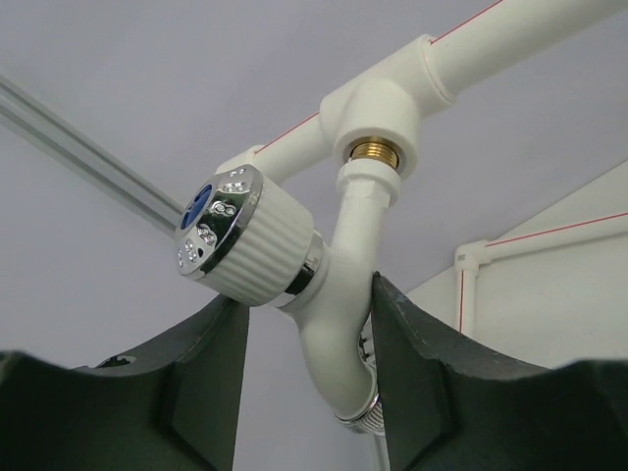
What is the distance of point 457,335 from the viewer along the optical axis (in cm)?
9.2

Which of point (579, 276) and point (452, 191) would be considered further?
point (452, 191)

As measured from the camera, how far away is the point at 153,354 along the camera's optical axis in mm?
77

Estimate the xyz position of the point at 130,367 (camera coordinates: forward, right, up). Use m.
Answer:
(0.066, -0.032, -0.022)

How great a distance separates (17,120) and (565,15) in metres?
0.46

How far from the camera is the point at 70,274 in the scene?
0.35 m

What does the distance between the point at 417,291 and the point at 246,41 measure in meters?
0.43

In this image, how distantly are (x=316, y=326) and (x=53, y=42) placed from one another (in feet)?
1.34

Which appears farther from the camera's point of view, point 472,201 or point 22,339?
point 472,201

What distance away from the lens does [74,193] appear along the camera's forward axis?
1.320 ft

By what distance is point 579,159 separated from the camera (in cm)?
48.7

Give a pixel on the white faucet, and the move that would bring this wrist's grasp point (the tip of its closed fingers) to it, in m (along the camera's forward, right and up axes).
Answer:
(343, 255), offset (-0.014, 0.011, 0.012)

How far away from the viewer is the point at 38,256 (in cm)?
33.4

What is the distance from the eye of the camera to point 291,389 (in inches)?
19.46

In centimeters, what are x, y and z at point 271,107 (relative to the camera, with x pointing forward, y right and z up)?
(42.4, -5.0, 14.8)

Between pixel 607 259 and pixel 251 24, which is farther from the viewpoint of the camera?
pixel 607 259

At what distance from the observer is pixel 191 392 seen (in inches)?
2.92

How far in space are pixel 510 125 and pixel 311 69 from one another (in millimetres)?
247
